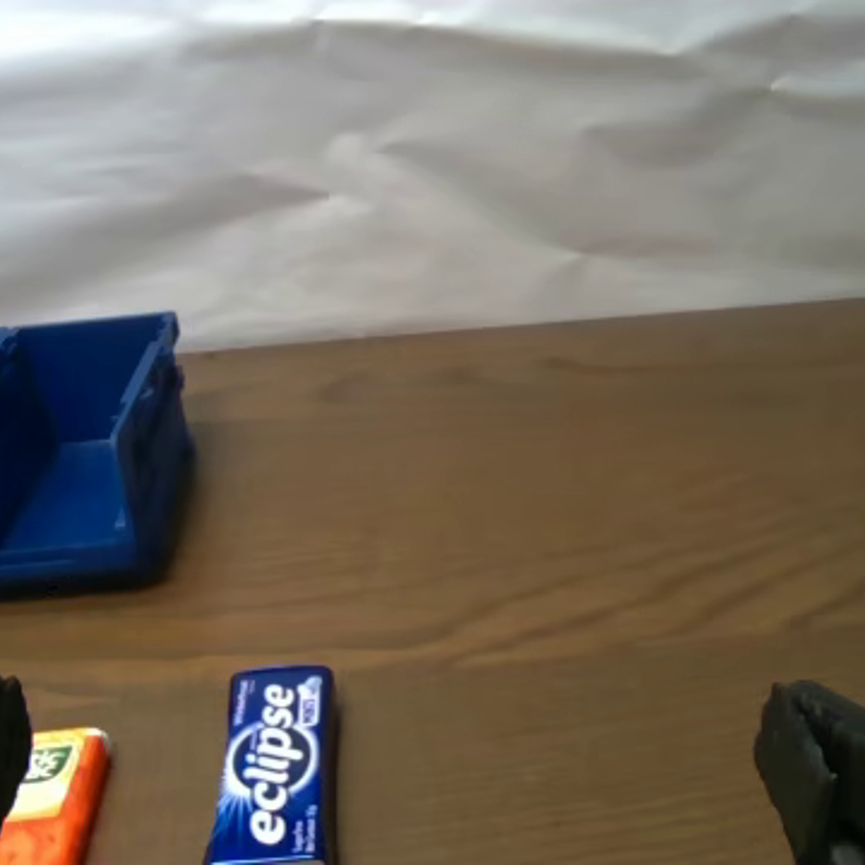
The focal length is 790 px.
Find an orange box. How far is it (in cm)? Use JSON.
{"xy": [46, 832], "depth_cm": 24.9}
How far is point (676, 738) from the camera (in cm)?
28.8
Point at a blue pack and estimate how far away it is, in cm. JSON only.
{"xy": [275, 827], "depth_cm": 23.7}
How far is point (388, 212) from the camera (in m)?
0.57
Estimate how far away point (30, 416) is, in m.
0.46
